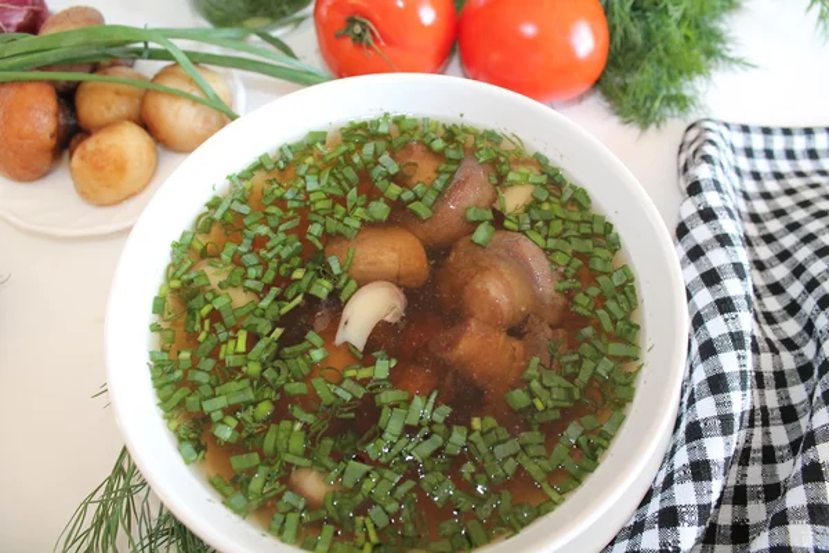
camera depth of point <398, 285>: 31.6 cm
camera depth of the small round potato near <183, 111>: 36.6 cm
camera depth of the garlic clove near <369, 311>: 30.5 cm
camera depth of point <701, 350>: 31.9 cm
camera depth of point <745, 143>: 37.4 cm
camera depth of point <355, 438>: 28.8 cm
